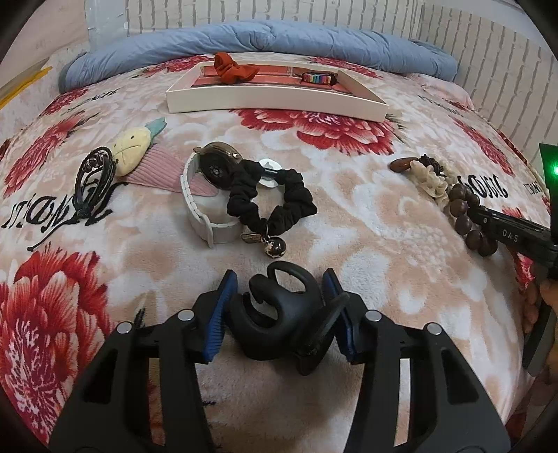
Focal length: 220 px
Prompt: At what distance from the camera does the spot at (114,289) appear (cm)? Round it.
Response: 10 centimeters

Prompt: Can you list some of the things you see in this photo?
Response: Flowered cloth, white tray, blue roll, cluttered small objects

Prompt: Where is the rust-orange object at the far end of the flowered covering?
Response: It is on the white-rimmed rectangular tray.

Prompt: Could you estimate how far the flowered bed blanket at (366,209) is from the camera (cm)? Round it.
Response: 17 centimeters

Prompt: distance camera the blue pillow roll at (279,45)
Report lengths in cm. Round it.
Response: 62 centimeters

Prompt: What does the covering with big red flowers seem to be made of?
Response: Fabric

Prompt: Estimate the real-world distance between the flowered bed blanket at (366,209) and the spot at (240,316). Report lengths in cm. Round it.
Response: 14 centimeters

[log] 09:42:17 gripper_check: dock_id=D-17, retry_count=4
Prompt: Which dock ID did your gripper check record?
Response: The gripper check recorded dock ID D-17.

